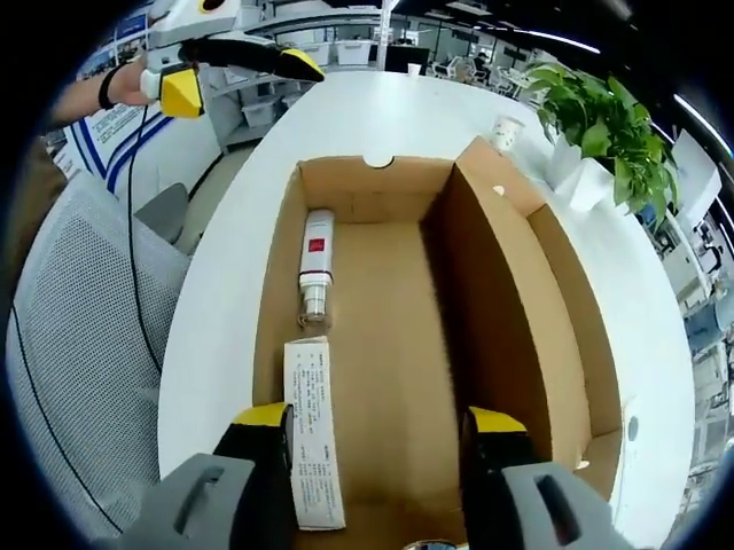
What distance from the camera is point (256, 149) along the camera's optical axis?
0.362 metres

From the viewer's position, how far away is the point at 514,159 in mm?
415

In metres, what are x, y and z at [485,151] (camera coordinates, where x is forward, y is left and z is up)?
(0.196, -0.109, 0.146)

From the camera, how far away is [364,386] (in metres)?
0.184

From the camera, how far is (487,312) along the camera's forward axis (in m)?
0.169

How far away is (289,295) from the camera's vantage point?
17.5 centimetres

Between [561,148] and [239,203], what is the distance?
1.894ft

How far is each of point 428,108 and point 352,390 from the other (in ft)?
2.367

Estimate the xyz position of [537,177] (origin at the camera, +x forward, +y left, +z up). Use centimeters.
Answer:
(39.2, -34.2, 25.7)

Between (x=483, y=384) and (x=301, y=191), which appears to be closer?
(x=483, y=384)

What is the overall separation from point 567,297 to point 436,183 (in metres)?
0.196

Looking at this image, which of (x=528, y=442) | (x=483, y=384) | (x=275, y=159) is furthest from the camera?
(x=275, y=159)

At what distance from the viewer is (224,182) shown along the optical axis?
144.3 cm

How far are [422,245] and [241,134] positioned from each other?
2342mm

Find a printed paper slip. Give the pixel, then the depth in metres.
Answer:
[312,430], 0.112 metres

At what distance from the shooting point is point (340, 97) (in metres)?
0.535

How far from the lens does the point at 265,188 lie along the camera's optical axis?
299mm

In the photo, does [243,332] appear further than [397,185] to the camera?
No

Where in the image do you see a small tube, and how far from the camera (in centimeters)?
(315, 264), 20.5 centimeters
